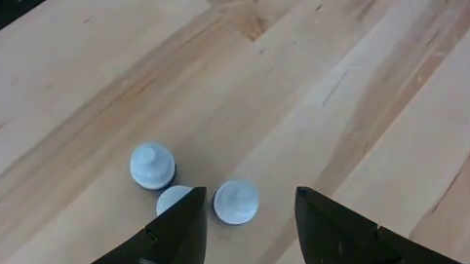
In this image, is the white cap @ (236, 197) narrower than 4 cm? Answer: yes
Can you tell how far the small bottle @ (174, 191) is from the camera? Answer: 12.4 cm
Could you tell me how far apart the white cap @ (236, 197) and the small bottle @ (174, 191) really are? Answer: 2.5 cm
